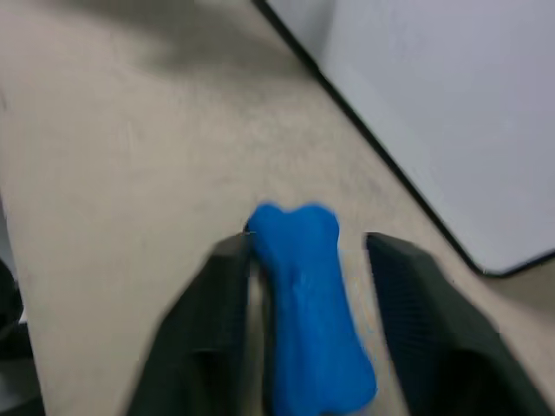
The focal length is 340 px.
estimated depth of pixel [314, 396] = 10.8 cm
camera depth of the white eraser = white eraser not visible
depth to the blue bone-shaped eraser = 12.6 cm
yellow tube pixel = not in the image
